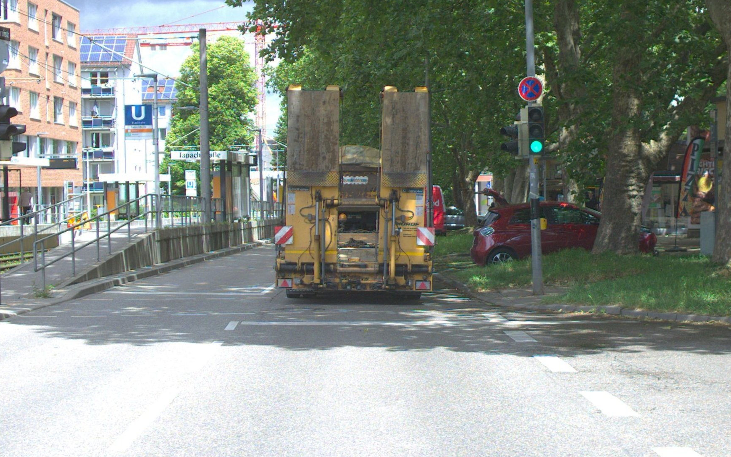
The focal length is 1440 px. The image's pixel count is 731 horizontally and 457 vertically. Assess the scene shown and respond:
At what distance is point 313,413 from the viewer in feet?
35.7

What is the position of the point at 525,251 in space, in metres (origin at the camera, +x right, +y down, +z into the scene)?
(3.45, 0.48, 30.99)

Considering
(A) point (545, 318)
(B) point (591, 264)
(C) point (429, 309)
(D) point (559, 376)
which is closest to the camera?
(D) point (559, 376)

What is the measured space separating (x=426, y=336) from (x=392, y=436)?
790 centimetres

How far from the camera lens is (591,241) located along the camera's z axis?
101 feet

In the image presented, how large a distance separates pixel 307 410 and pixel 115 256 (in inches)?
784

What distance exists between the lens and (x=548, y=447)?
9270 mm

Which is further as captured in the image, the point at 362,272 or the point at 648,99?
the point at 648,99

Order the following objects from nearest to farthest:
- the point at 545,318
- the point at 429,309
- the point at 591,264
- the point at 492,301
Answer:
the point at 545,318 < the point at 429,309 < the point at 492,301 < the point at 591,264

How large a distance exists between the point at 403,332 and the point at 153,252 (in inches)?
645

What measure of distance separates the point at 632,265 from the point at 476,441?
58.6 ft

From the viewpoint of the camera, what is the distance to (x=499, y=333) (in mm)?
17906

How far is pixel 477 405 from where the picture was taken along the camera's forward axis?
1126 centimetres

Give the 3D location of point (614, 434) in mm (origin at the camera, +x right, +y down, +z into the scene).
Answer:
(1696, 1397, 9810)

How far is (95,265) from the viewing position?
28667 millimetres

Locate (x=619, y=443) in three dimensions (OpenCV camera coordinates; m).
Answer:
(1.66, 1.39, 9.40)

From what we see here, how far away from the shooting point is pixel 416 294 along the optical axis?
2310 cm

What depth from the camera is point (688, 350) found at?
51.3 ft

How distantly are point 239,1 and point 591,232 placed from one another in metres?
8.87

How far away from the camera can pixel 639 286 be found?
21.4 metres

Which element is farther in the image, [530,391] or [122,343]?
[122,343]

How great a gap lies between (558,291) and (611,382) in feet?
40.8

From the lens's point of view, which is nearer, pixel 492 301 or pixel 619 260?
pixel 492 301
